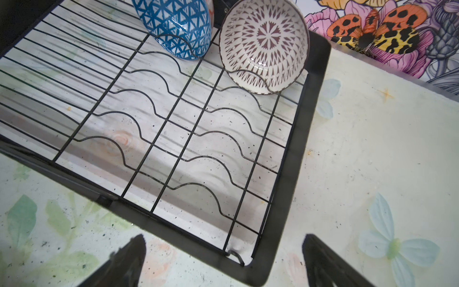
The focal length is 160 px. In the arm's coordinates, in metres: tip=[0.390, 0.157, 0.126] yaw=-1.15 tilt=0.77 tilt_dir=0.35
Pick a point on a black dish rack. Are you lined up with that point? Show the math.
Black dish rack: at (51, 31)
Where the gripper would land if lowered straight down: (217, 223)
Offset right in the picture ≈ -0.250 m
Offset up in the picture ≈ 0.256 m
Picture right, in the arm's axes = (cos(yaw), sin(yaw)) = (cos(-1.15), sin(-1.15)) = (0.408, -0.913)
Picture up, in the arm's axes = (-sin(yaw), cos(yaw)) = (0.913, 0.408)
Move = offset right * picture right + offset up * picture up = -0.250 * (0.408, -0.913) + 0.256 * (0.913, 0.408) = (0.132, 0.333) m
New position = tip + move = (0.390, 0.157) + (0.132, 0.333) = (0.522, 0.490) m
Length of the move = sqrt(0.132^2 + 0.333^2) = 0.358 m
Lined up (within 0.02 m)? 0.358 >= 0.02, so no
